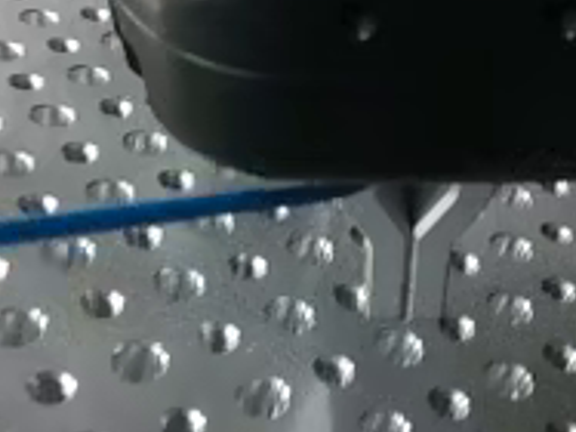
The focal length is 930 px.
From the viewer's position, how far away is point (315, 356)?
15.6cm

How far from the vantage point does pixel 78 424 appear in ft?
0.447

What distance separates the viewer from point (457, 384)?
15.7 centimetres

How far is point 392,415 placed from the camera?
0.487ft

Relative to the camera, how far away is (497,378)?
16.0 cm

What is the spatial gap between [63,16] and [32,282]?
0.330ft

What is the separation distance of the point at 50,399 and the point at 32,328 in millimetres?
15

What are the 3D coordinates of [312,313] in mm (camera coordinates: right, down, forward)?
(4, 17, 165)

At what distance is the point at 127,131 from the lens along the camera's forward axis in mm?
201

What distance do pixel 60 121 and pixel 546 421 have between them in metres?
0.117

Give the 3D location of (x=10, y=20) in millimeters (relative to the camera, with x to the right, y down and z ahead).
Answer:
(-66, -47, 232)

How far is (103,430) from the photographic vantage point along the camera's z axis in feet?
0.446

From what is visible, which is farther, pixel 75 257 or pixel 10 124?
pixel 10 124

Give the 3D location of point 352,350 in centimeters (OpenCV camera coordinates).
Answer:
(1.1, 2.3, 15.9)

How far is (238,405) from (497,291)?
0.062 m

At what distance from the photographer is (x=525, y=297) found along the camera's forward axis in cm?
18.0

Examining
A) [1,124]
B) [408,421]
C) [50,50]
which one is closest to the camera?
[408,421]

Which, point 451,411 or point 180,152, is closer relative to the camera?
point 451,411

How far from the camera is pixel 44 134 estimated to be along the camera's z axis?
19.5 cm

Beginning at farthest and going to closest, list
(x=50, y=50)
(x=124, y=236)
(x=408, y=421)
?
(x=50, y=50)
(x=124, y=236)
(x=408, y=421)

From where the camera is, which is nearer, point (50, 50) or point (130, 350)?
point (130, 350)

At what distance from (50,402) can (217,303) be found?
0.035 m

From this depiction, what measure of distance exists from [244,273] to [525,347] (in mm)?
53
